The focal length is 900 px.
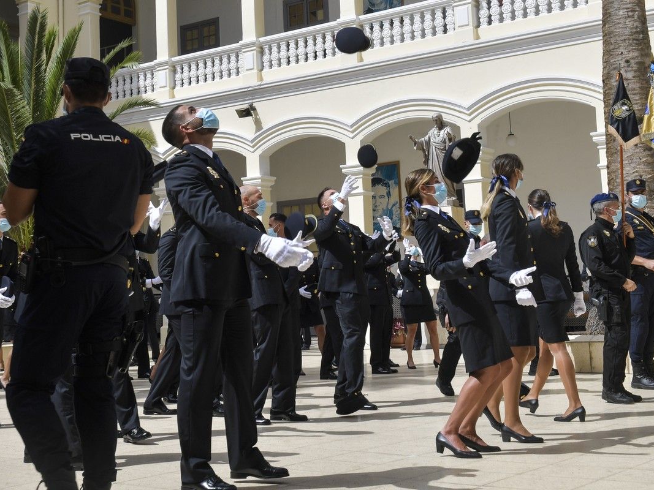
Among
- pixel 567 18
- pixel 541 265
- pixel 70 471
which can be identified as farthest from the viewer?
pixel 567 18

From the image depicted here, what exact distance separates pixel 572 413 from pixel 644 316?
8.00 feet

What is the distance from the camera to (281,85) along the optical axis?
18.0m

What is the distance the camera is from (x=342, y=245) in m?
7.91

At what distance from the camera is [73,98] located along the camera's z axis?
3890 millimetres

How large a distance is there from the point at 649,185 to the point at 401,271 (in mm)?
3321

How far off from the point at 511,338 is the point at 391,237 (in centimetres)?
223

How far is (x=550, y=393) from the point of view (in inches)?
332

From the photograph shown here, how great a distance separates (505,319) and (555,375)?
467 cm

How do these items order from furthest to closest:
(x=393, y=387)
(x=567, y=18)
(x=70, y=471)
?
(x=567, y=18), (x=393, y=387), (x=70, y=471)

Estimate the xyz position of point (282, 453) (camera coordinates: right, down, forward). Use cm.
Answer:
(-28, 131, 560)

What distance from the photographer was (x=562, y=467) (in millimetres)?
4825

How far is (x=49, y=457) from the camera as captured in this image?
11.3 feet

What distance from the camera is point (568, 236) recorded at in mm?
7460

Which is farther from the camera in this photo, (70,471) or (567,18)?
(567,18)

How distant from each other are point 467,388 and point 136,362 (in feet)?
27.5

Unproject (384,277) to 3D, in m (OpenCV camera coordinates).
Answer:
(0.72, 0.41, 11.19)

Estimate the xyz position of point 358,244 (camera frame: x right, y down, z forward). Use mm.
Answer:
(282, -8, 8068)

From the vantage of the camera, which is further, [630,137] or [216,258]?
[630,137]

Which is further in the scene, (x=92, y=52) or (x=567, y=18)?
(x=92, y=52)

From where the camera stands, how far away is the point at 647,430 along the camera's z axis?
6.06 metres

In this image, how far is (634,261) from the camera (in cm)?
847

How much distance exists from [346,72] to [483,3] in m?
2.93
